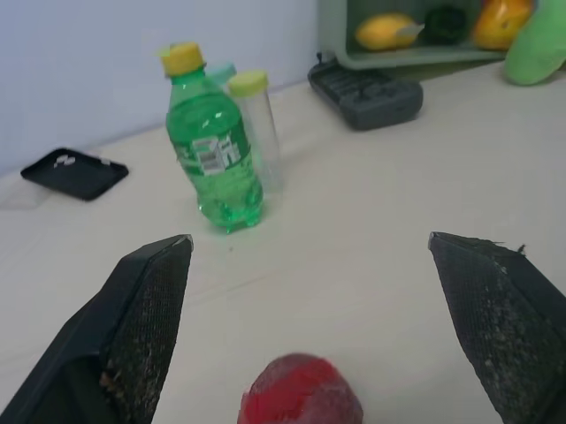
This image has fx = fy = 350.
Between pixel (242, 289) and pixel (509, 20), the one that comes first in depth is pixel (242, 289).
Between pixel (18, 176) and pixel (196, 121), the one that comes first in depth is pixel (196, 121).
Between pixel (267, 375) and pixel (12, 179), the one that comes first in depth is pixel (267, 375).
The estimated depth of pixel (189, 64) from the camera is 25.1 centimeters.
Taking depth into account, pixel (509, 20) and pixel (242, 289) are 49.8 centimeters apart.
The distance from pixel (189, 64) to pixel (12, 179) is 39.4 centimeters.
